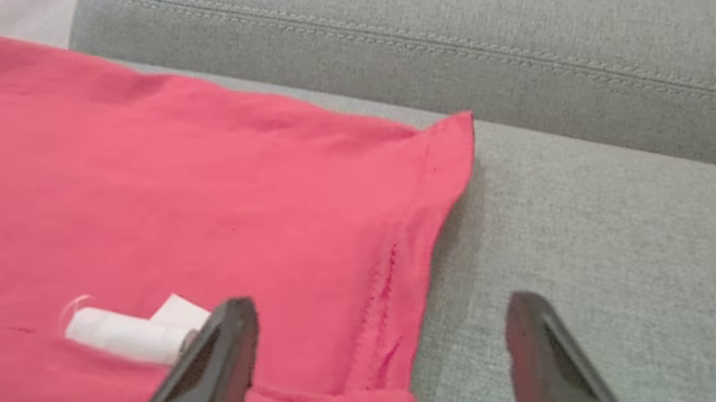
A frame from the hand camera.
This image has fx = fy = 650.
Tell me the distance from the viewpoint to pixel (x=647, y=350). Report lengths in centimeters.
17 centimeters

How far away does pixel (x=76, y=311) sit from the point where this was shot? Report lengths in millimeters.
157 millimeters

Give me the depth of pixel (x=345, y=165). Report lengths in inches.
9 inches

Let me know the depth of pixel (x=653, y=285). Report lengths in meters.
0.19 meters

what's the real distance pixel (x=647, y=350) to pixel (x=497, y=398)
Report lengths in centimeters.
5 centimeters

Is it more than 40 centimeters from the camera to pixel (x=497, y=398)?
No

